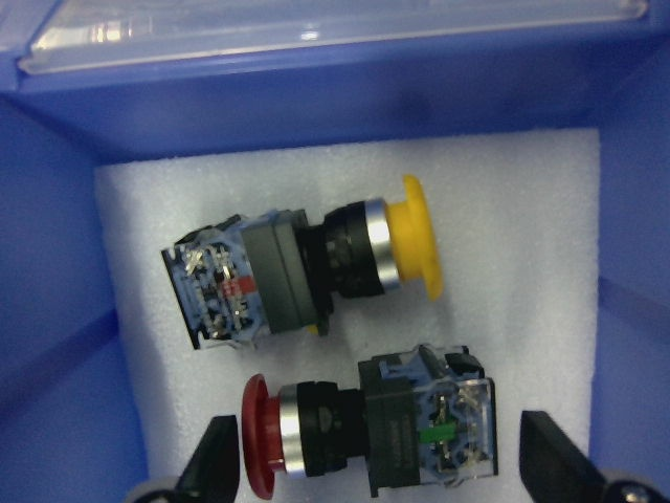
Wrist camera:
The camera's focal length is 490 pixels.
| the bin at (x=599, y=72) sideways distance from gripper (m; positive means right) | 0.06 |
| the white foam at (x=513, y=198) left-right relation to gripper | right |
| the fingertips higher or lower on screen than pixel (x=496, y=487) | higher |
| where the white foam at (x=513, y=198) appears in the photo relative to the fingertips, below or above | above |
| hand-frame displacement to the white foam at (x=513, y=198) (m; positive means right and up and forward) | [0.05, 0.08, 0.02] |
